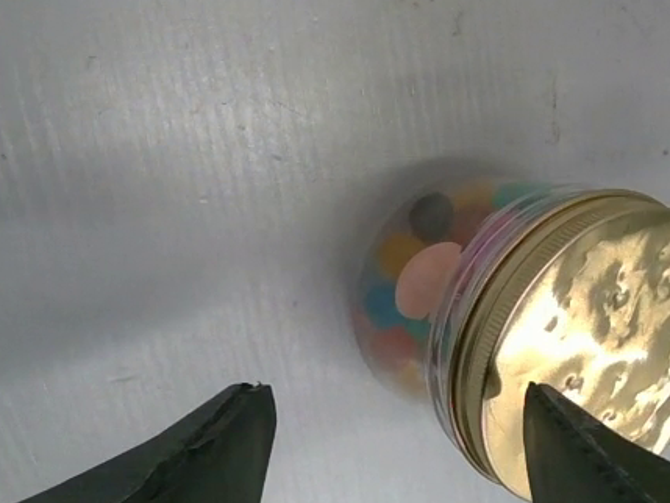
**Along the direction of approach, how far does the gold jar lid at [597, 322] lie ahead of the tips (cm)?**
Approximately 2.1 centimetres.

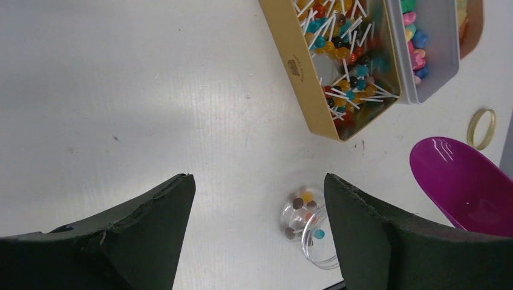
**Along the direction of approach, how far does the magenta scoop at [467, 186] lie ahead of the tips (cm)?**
Approximately 4.1 centimetres.

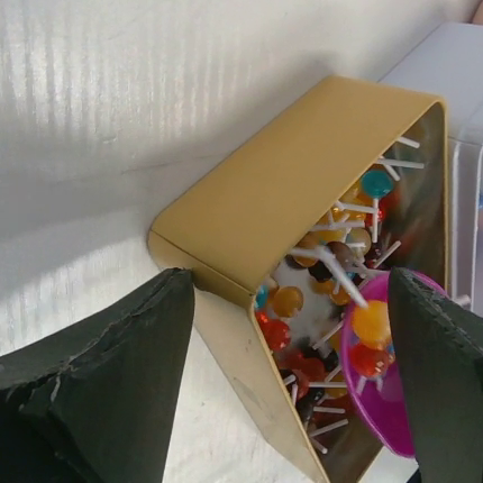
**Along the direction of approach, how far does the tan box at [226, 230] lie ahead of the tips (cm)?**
Approximately 1.2 centimetres.

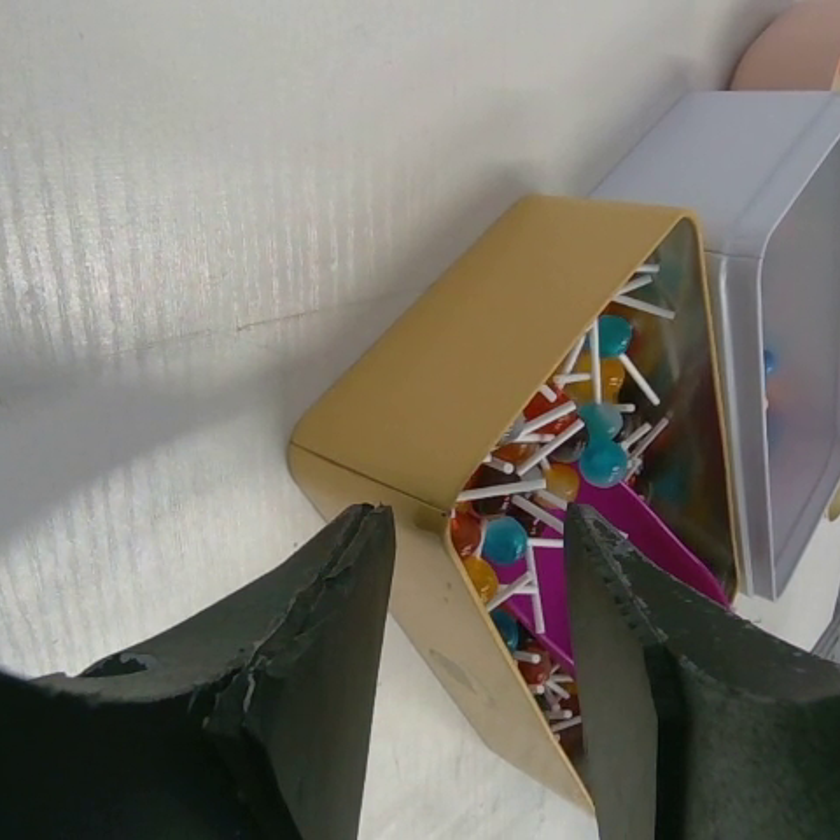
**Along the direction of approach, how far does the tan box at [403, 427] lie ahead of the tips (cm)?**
Approximately 2.3 centimetres.

